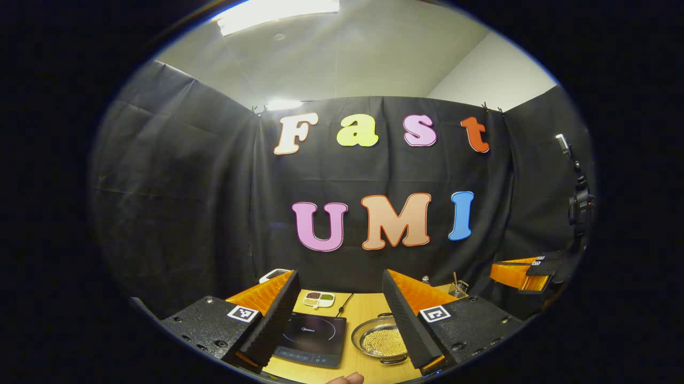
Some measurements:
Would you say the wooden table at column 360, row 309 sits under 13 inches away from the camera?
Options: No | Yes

No

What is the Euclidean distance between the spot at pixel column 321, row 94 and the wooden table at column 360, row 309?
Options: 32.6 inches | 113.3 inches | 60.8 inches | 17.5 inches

113.3 inches

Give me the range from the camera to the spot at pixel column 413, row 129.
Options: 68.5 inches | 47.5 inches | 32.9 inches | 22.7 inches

32.9 inches

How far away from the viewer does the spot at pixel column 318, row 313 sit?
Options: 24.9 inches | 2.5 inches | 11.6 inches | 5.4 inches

24.9 inches

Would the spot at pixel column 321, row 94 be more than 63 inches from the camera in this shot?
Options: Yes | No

Yes

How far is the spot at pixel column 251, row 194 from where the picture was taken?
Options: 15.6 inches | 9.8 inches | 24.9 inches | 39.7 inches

39.7 inches

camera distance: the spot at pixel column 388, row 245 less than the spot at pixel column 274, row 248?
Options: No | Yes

Yes

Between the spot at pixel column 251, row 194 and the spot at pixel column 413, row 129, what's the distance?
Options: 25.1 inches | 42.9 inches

42.9 inches

